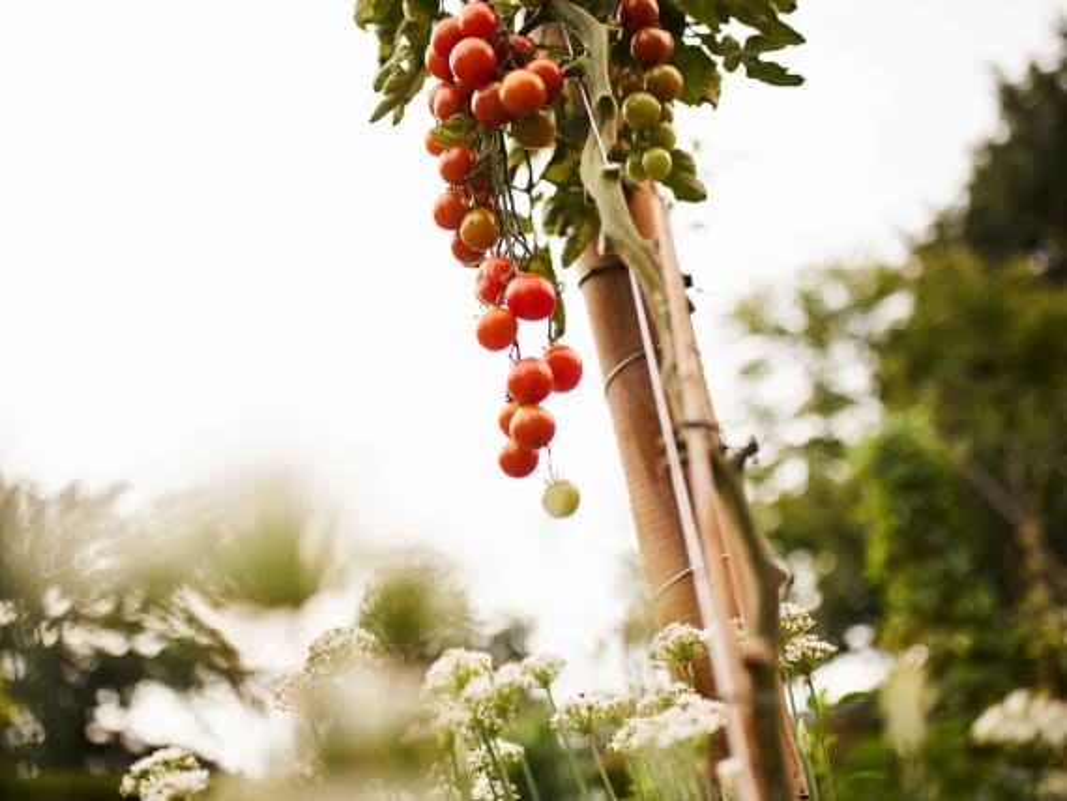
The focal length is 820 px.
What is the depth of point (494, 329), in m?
0.747
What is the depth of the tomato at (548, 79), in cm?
70.2
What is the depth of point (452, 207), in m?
0.822
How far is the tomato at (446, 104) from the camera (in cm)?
77.5
